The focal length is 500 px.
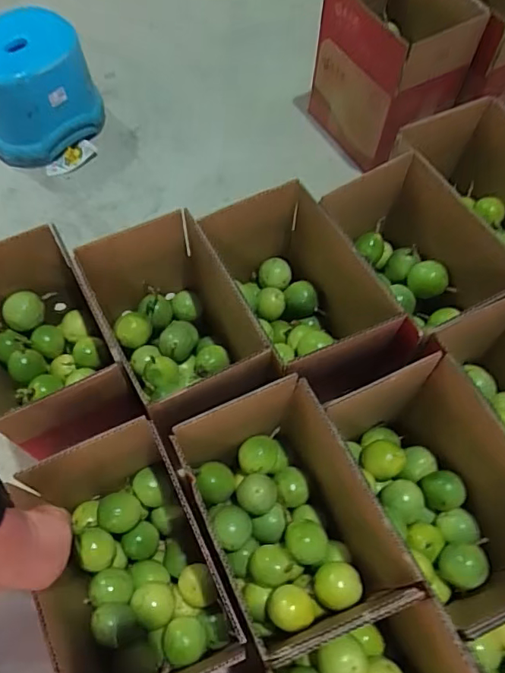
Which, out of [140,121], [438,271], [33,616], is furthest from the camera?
[140,121]

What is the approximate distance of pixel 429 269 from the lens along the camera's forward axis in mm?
833

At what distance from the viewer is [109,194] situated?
3.800 feet

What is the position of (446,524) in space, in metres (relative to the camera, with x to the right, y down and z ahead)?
(0.265, 0.263, 0.677)

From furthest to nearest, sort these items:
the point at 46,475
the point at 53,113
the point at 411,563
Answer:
the point at 53,113, the point at 46,475, the point at 411,563

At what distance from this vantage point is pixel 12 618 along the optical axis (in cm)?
66.9

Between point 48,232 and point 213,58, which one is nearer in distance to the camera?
point 48,232

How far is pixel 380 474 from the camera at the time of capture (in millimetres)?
696

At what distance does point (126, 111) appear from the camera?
51.26 inches

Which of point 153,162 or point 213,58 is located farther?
point 213,58

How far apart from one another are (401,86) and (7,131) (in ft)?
2.73

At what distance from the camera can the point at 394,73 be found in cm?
110.0

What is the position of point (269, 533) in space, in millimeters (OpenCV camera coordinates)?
(24, 280, 670)

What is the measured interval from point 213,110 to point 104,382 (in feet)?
3.06

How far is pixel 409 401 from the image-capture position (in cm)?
72.4

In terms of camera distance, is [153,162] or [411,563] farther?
[153,162]

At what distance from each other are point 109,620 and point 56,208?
88.6 centimetres

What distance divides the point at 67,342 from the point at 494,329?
65.2cm

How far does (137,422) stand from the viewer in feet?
1.86

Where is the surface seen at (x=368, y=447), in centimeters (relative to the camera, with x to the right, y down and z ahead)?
(16.4, 16.3, 70.8)

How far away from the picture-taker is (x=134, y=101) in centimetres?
131.3

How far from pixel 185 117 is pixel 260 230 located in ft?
2.03

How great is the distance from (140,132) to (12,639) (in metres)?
1.10
